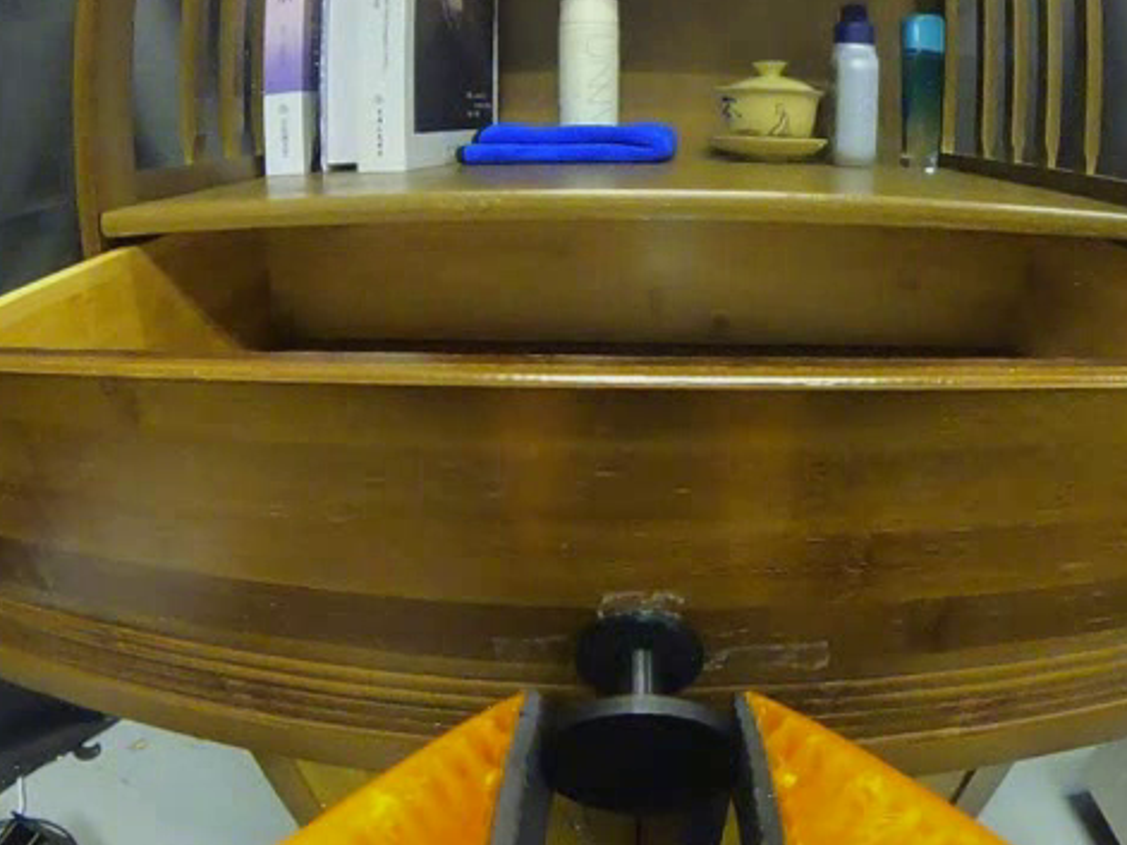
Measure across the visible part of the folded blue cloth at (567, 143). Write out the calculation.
Real span ≈ 13.6 cm
Edge pixels: (467, 145), (678, 142)
Span in pixels = √((678 - 467)² + (145 - 142)²) = 211 px
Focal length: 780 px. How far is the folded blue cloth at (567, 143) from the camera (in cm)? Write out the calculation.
Distance from the camera = focal length · real span / span in pixels = 780 · 13.6 / 211 = 50.3 cm
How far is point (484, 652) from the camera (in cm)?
15.6
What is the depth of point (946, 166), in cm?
57.9
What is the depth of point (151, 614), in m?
0.157
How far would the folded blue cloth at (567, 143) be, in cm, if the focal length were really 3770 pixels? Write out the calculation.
Distance from the camera = focal length · real span / span in pixels = 3770 · 13.6 / 211 = 243.0 cm
